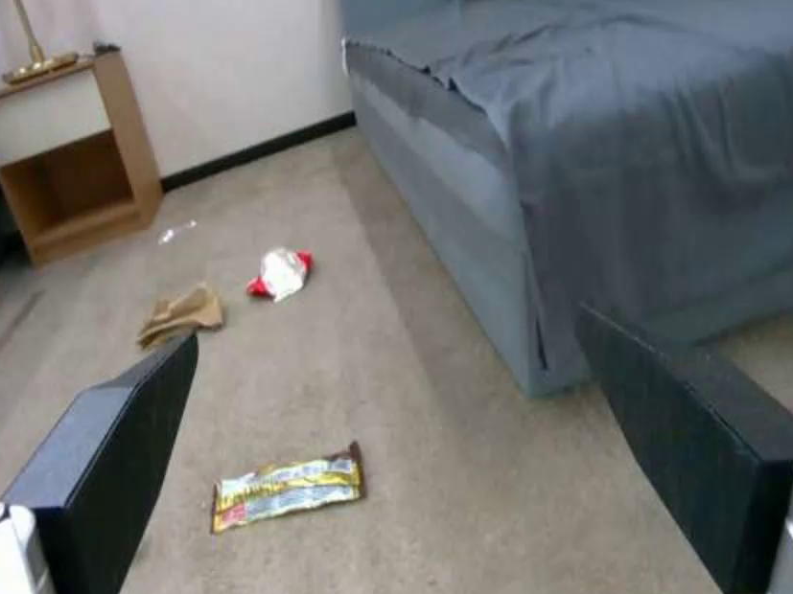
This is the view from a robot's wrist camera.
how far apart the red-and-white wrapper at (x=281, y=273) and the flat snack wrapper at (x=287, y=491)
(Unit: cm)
48.8 centimetres
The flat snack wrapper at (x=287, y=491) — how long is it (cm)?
20.5 centimetres
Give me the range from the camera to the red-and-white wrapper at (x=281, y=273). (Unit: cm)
104.1 centimetres
